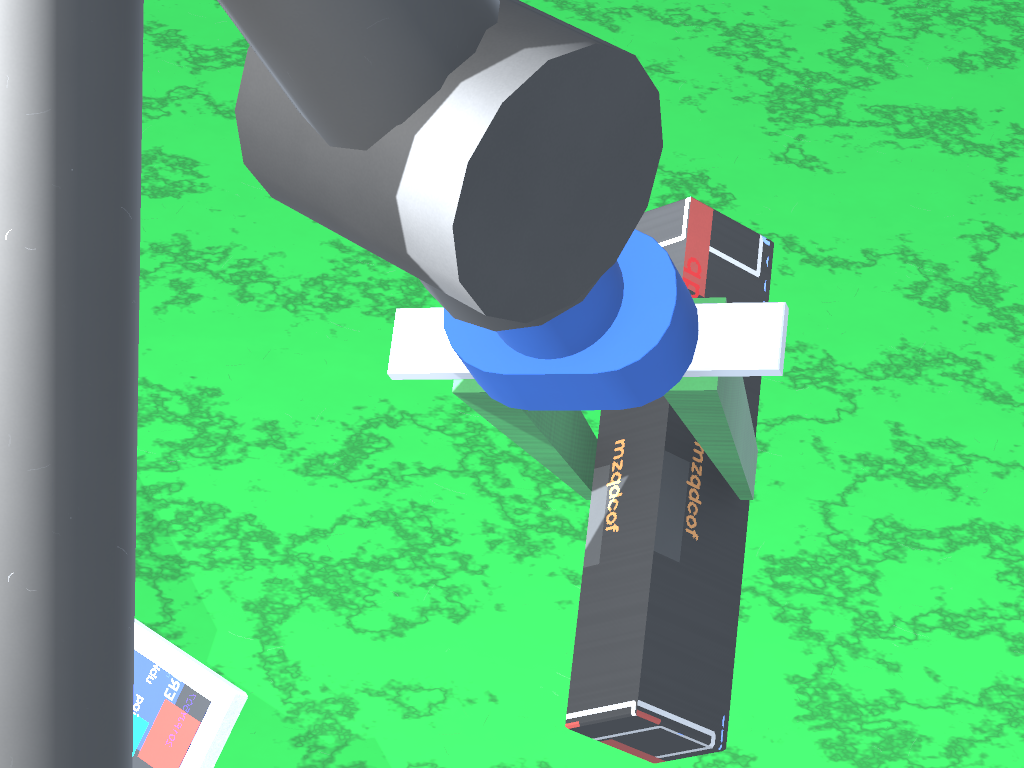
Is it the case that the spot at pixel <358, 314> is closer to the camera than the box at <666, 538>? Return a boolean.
false

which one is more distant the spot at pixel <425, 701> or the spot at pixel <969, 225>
the spot at pixel <969, 225>

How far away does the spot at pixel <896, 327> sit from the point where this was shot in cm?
about 358 cm

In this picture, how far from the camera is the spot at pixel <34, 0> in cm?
about 91 cm

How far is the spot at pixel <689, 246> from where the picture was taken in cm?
about 126 cm

